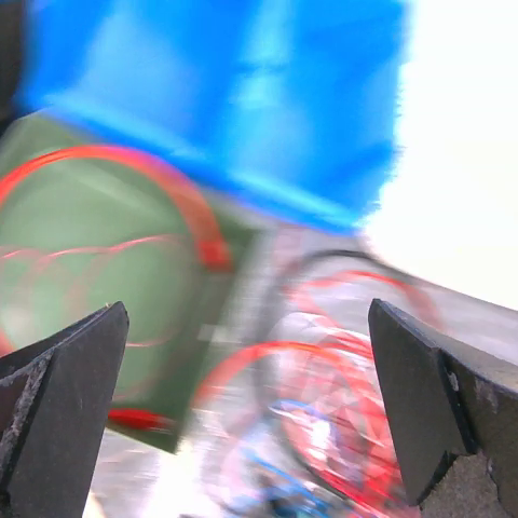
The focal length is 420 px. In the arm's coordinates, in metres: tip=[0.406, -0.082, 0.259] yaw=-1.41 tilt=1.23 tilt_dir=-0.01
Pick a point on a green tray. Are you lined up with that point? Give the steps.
Green tray: pixel (79, 204)
Spot straight below the gripper: (128, 362)
Gap right in the picture ≈ -0.055 m
Gap up in the picture ≈ 0.130 m
Picture right, in the arm's axes = (cos(yaw), sin(yaw)) = (cos(-1.41), sin(-1.41)) = (0.160, -0.987)
Picture up, in the arm's axes = (-sin(yaw), cos(yaw)) = (0.987, 0.160)
Move = gap right * picture right + gap up * picture up = -0.055 * (0.160, -0.987) + 0.130 * (0.987, 0.160) = (0.120, 0.075) m
New position = tip + move = (0.406, -0.082) + (0.120, 0.075) = (0.526, -0.007) m
Length of the move = sqrt(0.120^2 + 0.075^2) = 0.142 m
Lined up (within 0.02 m)? 0.142 >= 0.02, so no
